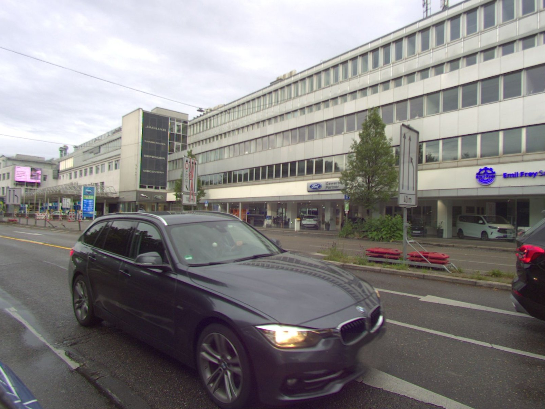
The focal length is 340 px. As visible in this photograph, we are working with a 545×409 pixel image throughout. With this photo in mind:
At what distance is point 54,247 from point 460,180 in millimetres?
23882

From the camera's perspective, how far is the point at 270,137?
40317 mm

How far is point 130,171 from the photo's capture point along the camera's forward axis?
197 ft

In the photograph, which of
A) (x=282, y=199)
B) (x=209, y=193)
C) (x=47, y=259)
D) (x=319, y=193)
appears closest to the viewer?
(x=47, y=259)

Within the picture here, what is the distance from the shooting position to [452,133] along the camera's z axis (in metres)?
23.8

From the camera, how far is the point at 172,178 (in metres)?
59.9

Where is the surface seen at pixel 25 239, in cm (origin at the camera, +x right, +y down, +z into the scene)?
(-1259, 173, 1728)

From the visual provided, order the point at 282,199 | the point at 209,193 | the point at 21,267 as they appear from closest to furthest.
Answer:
the point at 21,267, the point at 282,199, the point at 209,193

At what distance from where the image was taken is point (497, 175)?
21.6 meters

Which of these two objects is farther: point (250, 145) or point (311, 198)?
point (250, 145)

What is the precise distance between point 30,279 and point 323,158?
28.5 meters

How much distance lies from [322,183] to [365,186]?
26.3 ft

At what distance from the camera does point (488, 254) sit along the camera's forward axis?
15.0 meters

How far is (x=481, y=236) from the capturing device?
25.3 meters

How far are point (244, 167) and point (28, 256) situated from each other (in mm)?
33404

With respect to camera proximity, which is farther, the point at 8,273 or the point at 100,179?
the point at 100,179

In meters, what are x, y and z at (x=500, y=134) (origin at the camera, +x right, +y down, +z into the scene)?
(14.64, -4.38, 21.79)

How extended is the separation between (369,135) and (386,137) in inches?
49.6

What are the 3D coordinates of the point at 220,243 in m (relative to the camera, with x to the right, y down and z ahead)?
(-0.66, 0.48, 4.32)

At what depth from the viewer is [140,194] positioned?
192 feet

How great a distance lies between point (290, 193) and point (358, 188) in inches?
450

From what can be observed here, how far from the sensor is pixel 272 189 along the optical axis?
38.7 metres

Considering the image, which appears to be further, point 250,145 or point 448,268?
point 250,145
